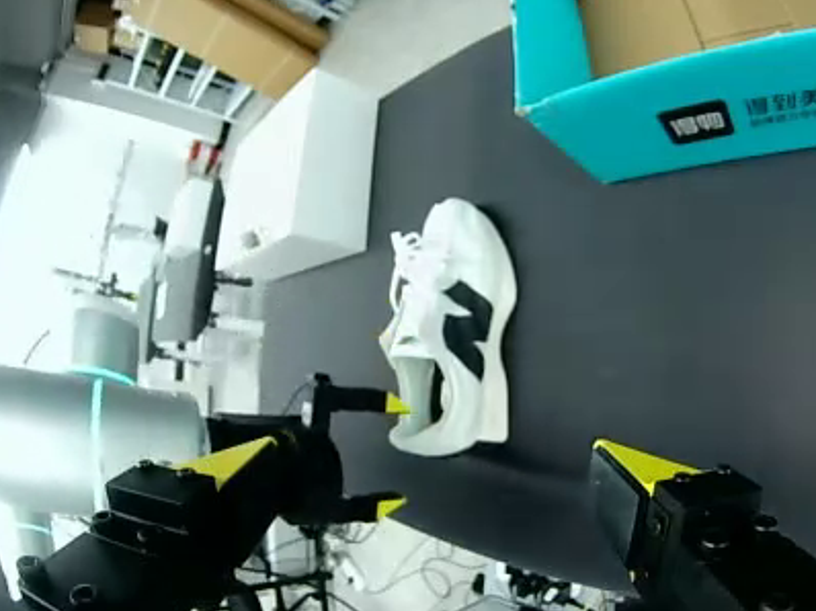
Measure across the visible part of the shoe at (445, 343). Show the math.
Physical span ≈ 28.5 cm
Endpoints: (439, 456), (455, 199)
Apparent span = √((455 − 439)² + (456 − 199)²) = 257 px
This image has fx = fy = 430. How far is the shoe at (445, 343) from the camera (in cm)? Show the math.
Depth = focal length × physical span ÷ apparent span = 430 × 28.5 ÷ 257 = 47.7 cm
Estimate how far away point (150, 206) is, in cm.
413.4
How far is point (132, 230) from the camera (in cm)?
314.7
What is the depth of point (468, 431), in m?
0.43
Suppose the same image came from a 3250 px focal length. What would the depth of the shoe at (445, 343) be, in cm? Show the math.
Depth = focal length × physical span ÷ apparent span = 3250 × 28.5 ÷ 257 = 360.4 cm
